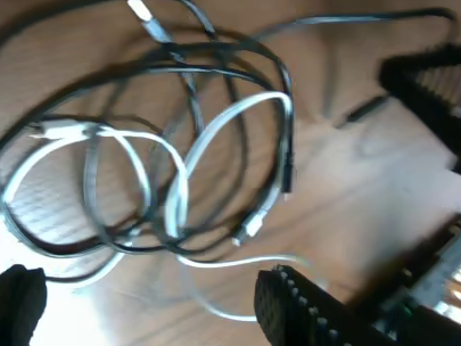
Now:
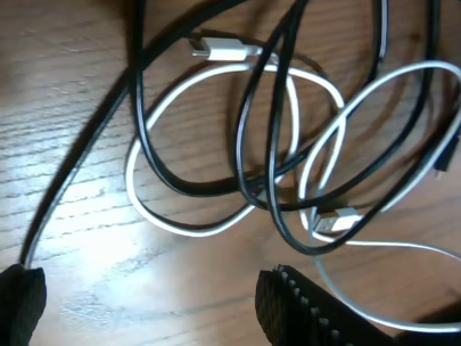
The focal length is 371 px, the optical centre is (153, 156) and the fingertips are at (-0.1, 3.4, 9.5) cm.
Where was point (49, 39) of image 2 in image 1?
out of view
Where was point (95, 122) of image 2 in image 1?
out of view
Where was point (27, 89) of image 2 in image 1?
out of view
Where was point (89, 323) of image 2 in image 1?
out of view
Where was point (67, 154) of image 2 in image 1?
out of view
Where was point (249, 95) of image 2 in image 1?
[92, 162]
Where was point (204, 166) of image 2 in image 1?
[70, 229]
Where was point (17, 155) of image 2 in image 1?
out of view
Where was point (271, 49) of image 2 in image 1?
[99, 125]
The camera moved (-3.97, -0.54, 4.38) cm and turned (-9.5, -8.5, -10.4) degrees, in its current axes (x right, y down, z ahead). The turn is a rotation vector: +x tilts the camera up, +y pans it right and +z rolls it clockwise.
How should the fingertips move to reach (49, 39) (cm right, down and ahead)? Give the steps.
Same point in image 1: out of view, so can't triangulate
Estimated depth ≈ 13.0 cm
Right of the camera = (x - centre x) · depth / focal length = (49 - 153) · 13.0 / 371 = -3.6 cm
Down from the camera = (y - centre y) · depth / focal length = (39 - 156) · 13.0 / 371 = -4.1 cm
From the fingertips = (right, down, depth) - fingertips = (-3.6, -4.1, 13.0) - (-0.1, 3.4, 9.5) = (-3.5, -7.5, 3.5) cm
Between the fingers? no
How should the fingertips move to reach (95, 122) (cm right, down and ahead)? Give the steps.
Same point in image 1: out of view, so can't triangulate
Estimated depth ≈ 14.9 cm
Right of the camera = (x - centre x) · depth / focal length = (95 - 153) · 14.9 / 371 = -2.3 cm
Down from the camera = (y - centre y) · depth / focal length = (122 - 156) · 14.9 / 371 = -1.4 cm
From the fingertips = (right, down, depth) - fingertips = (-2.3, -1.4, 14.9) - (-0.1, 3.4, 9.5) = (-2.2, -4.8, 5.4) cm
Between the fingers? no
